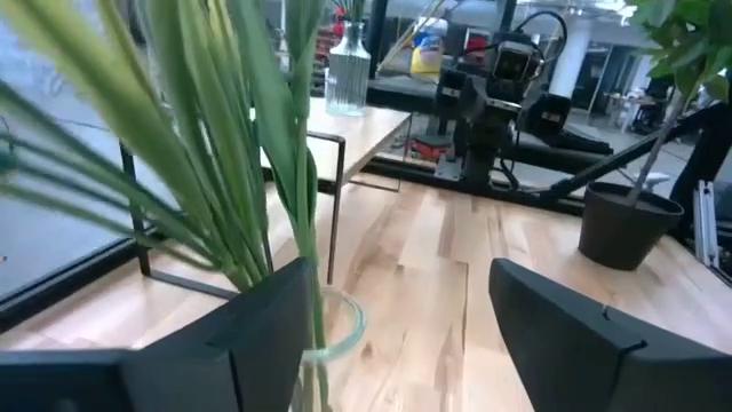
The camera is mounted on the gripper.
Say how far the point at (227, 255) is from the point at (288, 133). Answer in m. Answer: Approximately 0.059 m.
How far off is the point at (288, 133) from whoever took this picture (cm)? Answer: About 15.7 cm from the camera.
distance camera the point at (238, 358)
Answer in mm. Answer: 60 mm.
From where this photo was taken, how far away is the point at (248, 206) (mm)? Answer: Its depth is about 131 mm.
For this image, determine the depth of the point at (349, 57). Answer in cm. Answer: It's 59.9 cm away.
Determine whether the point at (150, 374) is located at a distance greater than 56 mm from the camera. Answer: No.
